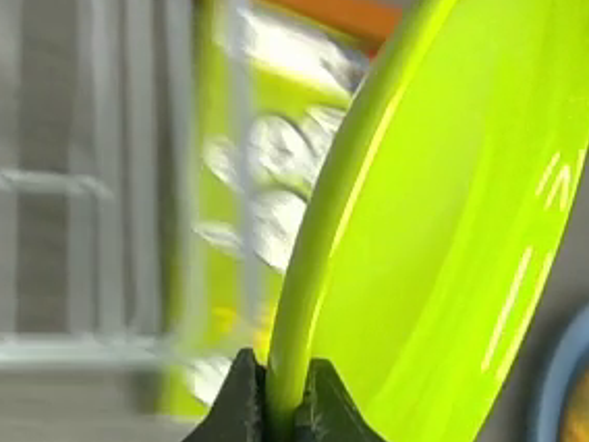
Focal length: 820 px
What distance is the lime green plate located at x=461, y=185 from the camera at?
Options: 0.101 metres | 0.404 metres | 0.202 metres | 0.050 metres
0.202 metres
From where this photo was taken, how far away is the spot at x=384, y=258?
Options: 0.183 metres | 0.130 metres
0.183 metres
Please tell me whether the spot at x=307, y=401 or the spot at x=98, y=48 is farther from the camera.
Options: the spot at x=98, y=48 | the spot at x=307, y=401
the spot at x=98, y=48
